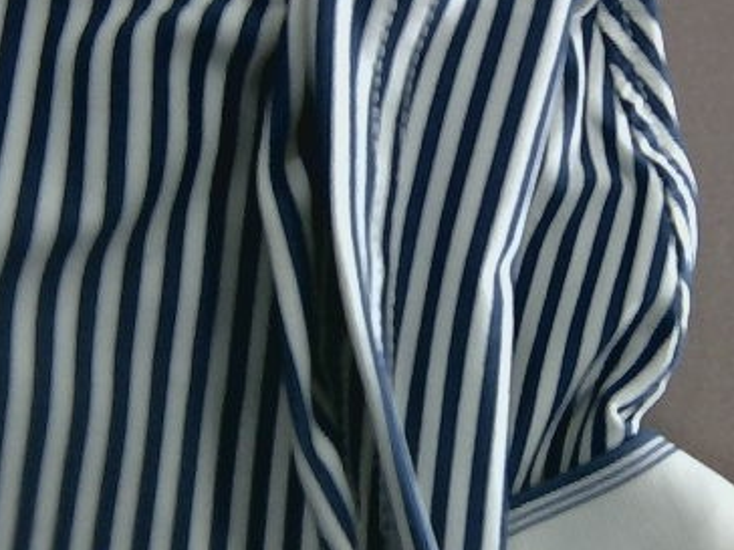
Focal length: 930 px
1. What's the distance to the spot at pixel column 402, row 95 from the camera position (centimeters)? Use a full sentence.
From where the picture was taken, the spot at pixel column 402, row 95 is about 15.6 cm away.
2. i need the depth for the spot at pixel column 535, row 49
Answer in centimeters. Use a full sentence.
Relative to the camera, the spot at pixel column 535, row 49 sits at a depth of 15.6 cm.
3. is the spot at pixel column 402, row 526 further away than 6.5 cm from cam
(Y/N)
Y
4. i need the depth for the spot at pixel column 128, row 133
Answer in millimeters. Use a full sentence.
In camera coordinates, the spot at pixel column 128, row 133 has a depth of 152 mm.
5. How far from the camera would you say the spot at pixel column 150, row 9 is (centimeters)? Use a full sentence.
The estimated depth of the spot at pixel column 150, row 9 from the camera is 15.4 cm.
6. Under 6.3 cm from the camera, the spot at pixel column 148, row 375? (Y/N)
N
